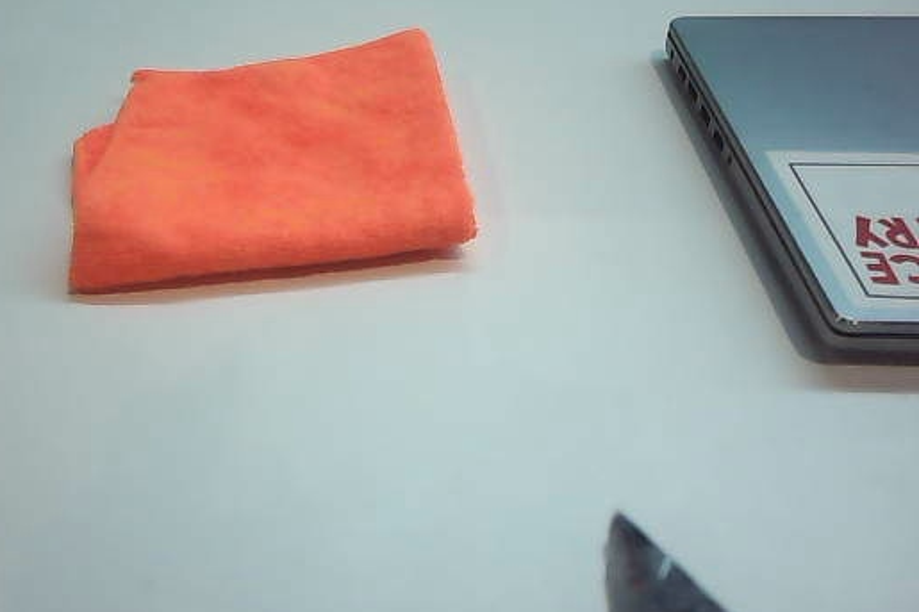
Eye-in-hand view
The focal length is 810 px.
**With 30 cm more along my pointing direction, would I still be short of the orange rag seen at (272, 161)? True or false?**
false

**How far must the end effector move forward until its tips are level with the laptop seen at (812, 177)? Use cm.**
22.3 cm

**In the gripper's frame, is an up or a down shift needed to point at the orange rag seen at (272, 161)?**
down

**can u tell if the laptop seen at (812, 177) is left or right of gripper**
right

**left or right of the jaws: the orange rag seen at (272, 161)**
left

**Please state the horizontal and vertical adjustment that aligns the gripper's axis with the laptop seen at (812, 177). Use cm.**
18.2 cm to the right; 5.8 cm down

